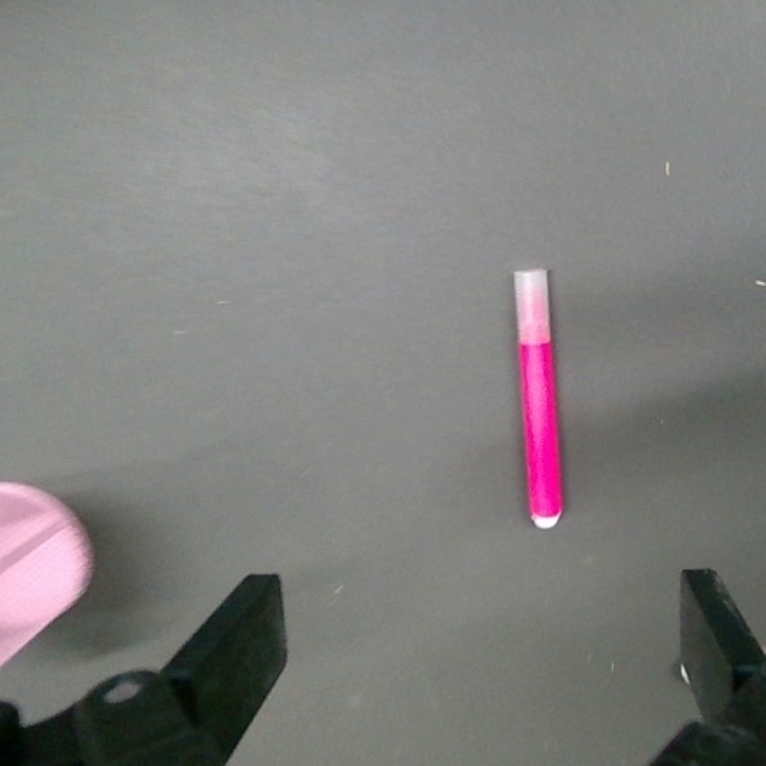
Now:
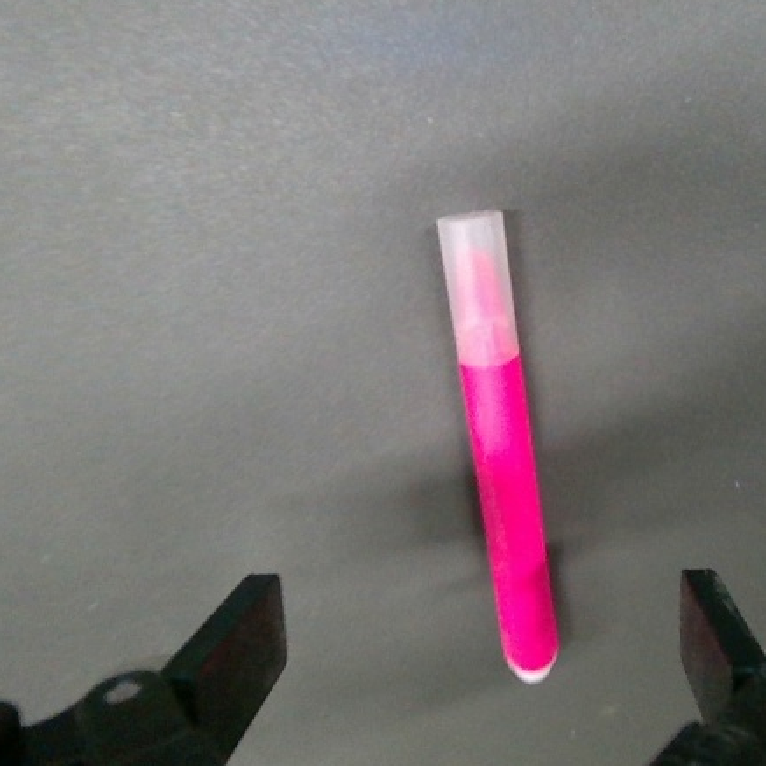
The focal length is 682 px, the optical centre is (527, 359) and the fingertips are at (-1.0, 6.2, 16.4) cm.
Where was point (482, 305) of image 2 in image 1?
[535, 314]
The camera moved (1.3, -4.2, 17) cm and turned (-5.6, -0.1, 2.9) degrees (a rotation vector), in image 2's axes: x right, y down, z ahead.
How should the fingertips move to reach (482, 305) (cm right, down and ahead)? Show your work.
In image 1: (535, 314)
Lens distortion: small
Without the rotation = (535, 314) rotated by (5.6, 0.1, -2.9) degrees = (532, 246)
Disparity in y = 246 - 305 = -59 px
Pixels from centre = 246 - 359 = -113 px
Depth = (focal length * move down - pixels from centre * move ahead) / disparity = (682 * (-4.2) - (-113) * 17) / (-59) = (-2864.4 - (-1921)) / (-59) = -943.4 / (-59) = 16.0 cm
Right of the camera = (x - centre x) * depth / focal length = (482 - 527) * 16.0 / 682 = -1.1 cm
Down from the camera = (y - centre y) * depth / focal length = (305 - 359) * 16.0 / 682 = -1.3 cm
Offset = (right, down, depth) - fingertips = (-1.1, -1.3, 16.0) - (-1.0, 6.2, 16.4) = (-0.1, -7.5, -0.4) cm
Between the fingers? no
